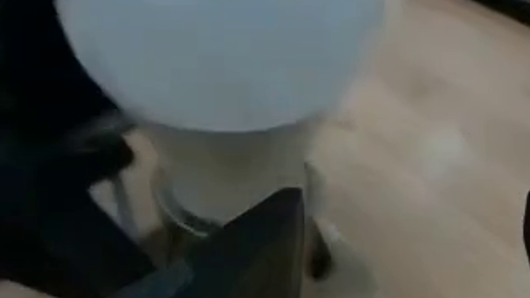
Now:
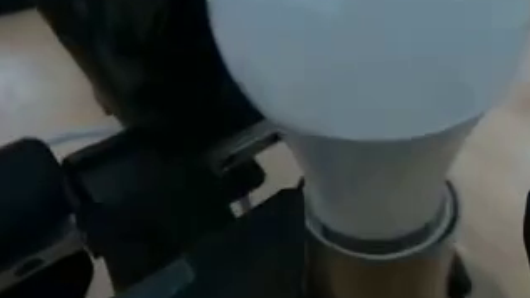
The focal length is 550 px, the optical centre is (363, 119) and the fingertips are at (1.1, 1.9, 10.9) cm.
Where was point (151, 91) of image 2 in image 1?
[3, 71]
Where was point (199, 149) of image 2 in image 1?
[61, 130]
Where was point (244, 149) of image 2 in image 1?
[110, 130]
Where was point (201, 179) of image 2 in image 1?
[59, 162]
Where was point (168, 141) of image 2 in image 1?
[24, 123]
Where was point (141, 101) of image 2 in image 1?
out of view
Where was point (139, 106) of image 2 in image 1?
out of view
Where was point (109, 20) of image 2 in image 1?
out of view
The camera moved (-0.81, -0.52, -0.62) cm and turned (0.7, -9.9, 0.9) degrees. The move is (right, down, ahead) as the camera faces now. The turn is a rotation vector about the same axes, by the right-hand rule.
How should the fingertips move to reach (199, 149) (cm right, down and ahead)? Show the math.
Match in image 1: (61, 130)
Lens distortion: too large to triangulate
Depth by eye ≈ 16.4 cm
Right of the camera = (x - centre x) * depth / focal length = (199 - 363) * 16.4 / 550 = -4.9 cm
Down from the camera = (y - centre y) * depth / focal length = (149 - 119) * 16.4 / 550 = 0.9 cm
From the fingertips = (right, down, depth) - fingertips = (-4.9, 0.9, 16.4) - (1.1, 1.9, 10.9) = (-6.0, -1.0, 5.5) cm
Is that point where the fingertips would close? no
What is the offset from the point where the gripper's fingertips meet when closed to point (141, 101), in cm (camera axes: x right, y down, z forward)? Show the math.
Match in image 1: out of view, so can't triangulate
Depth by eye ≈ 16.3 cm
Right of the camera = (x - centre x) * depth / focal length = (141 - 363) * 16.3 / 550 = -6.6 cm
Down from the camera = (y - centre y) * depth / focal length = (101 - 119) * 16.3 / 550 = -0.5 cm
From the fingertips = (right, down, depth) - fingertips = (-6.6, -0.5, 16.3) - (1.1, 1.9, 10.9) = (-7.7, -2.4, 5.4) cm
Is that point where the fingertips would close? no
